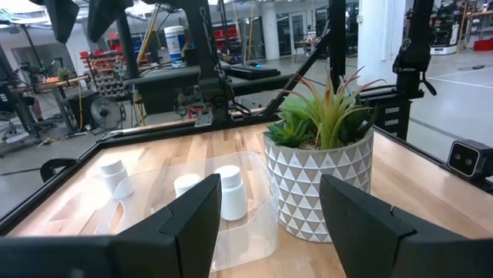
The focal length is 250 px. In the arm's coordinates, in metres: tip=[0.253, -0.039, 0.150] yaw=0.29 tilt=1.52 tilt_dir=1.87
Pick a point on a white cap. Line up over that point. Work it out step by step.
White cap: pixel (228, 171)
Going straight down, the gripper lands: below the image
Error right in the image ≈ -0.053 m
Error up in the image ≈ 0.219 m
Image right, in the arm's axes = (cos(yaw), sin(yaw)) = (cos(0.29), sin(0.29)) = (0.958, 0.286)
Image up, in the arm's axes = (-sin(yaw), cos(yaw)) = (-0.286, 0.958)
Move = error right × image right + error up × image up = -0.053 × (0.958, 0.286) + 0.219 × (-0.286, 0.958) = (-0.113, 0.195) m
New position = tip + move = (0.253, -0.039) + (-0.113, 0.195) = (0.140, 0.156) m
Distance to move = √((-0.113)² + 0.195²) = 0.225 m
Lined up before the move (within 0.02 m)? 0.225 ≥ 0.02, so no
